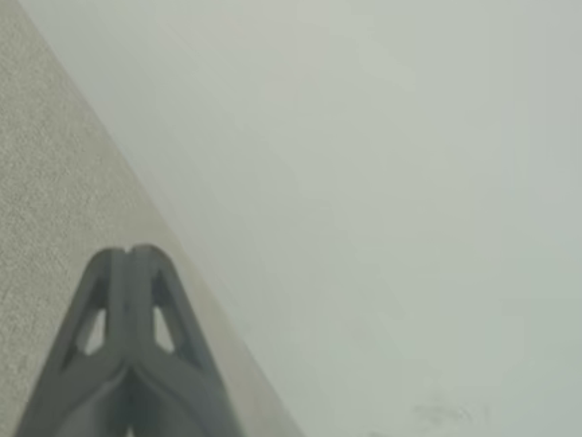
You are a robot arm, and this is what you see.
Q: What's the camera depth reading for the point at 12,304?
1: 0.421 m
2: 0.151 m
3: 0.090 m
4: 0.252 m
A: 4
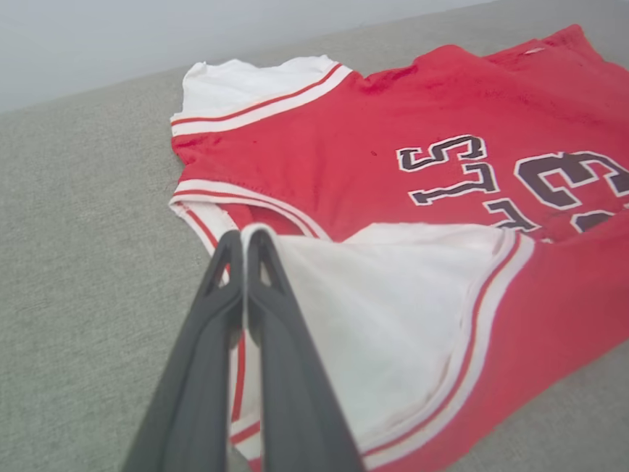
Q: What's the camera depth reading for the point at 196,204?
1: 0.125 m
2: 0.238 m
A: 2
